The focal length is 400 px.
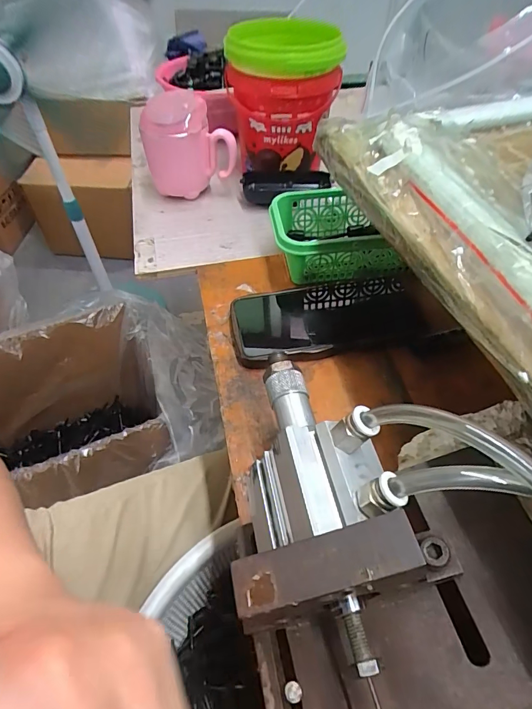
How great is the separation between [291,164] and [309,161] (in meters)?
0.02

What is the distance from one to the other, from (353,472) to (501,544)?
0.293ft

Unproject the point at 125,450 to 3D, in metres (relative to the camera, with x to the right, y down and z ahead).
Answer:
(-0.205, 0.140, 0.580)

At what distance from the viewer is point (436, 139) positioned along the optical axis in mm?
268

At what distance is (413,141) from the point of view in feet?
0.86

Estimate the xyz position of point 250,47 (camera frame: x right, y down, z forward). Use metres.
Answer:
(-0.016, -0.320, 0.416)

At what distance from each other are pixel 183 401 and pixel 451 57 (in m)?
0.60

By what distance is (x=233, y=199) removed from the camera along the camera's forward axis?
19.92 inches

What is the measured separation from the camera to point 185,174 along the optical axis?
0.49 m

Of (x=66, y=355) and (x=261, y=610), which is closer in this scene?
(x=261, y=610)

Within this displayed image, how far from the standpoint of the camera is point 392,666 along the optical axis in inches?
7.00

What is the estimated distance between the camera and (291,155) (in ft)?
1.60

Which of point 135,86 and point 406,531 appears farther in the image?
point 135,86

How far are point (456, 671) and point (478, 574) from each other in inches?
1.61

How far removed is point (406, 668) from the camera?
0.18m

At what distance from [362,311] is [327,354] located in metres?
0.11

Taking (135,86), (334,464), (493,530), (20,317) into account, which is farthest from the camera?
(135,86)

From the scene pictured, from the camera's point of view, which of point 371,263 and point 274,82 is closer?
point 371,263

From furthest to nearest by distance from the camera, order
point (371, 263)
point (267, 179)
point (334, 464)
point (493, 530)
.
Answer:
point (267, 179) → point (371, 263) → point (493, 530) → point (334, 464)

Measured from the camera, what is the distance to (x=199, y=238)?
0.46 meters

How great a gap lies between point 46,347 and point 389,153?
27.74 inches

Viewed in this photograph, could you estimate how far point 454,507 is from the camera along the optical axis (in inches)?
8.13

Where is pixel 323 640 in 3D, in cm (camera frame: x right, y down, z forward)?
(2.7, 13.6, 19.0)
